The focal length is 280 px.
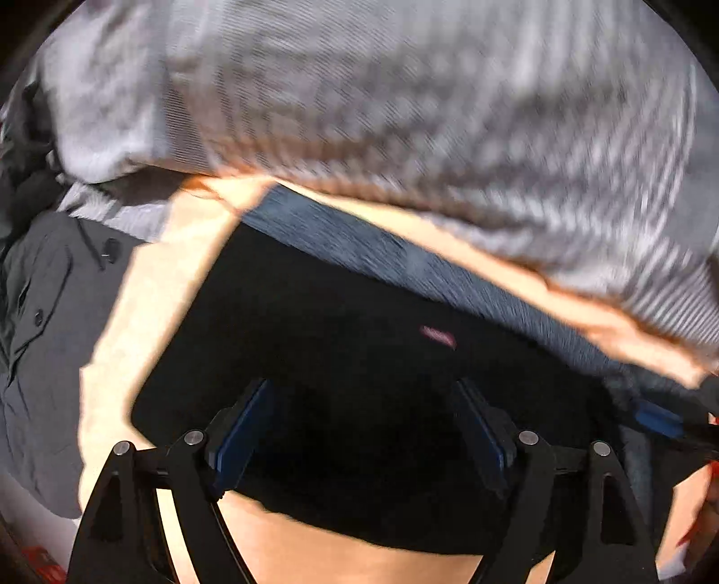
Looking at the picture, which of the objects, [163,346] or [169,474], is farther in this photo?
[163,346]

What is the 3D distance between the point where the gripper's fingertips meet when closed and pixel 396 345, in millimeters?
61

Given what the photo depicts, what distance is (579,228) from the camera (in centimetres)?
14.7

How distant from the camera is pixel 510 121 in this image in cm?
11.1

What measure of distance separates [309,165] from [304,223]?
46 mm

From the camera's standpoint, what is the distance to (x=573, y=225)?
0.15 m

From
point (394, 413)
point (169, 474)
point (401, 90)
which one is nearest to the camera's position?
point (169, 474)

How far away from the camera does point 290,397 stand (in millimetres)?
166

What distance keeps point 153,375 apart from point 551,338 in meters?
0.32

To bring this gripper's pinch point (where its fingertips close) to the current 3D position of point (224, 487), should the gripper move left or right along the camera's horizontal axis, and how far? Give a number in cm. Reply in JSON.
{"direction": "left", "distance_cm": 4.1}

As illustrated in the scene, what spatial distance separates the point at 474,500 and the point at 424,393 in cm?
9.4

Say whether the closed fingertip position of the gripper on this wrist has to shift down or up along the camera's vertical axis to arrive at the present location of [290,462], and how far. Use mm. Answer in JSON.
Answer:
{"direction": "down", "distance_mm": 67}

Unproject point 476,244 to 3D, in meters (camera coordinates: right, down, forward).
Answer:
(0.093, -0.047, 0.205)

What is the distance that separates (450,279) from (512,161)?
0.10 m

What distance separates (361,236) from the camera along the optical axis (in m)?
0.20

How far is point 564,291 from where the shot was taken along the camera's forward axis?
0.20 metres

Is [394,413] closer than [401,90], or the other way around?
[401,90]

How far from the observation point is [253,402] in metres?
0.10

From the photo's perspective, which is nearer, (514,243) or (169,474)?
(169,474)

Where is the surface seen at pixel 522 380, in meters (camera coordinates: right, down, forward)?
(0.128, 0.061, 0.186)

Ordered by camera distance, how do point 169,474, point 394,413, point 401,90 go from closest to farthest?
1. point 169,474
2. point 401,90
3. point 394,413

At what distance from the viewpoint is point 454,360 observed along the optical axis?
0.18m

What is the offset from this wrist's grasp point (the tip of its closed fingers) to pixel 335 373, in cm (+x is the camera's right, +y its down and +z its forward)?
(-1.6, 1.1, 4.5)

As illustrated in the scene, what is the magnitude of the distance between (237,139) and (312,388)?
192 mm

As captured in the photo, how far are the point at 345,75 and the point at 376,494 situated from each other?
0.26 meters

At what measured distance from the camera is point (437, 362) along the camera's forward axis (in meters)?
0.18

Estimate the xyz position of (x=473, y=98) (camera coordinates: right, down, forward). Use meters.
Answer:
(0.060, -0.108, 0.108)
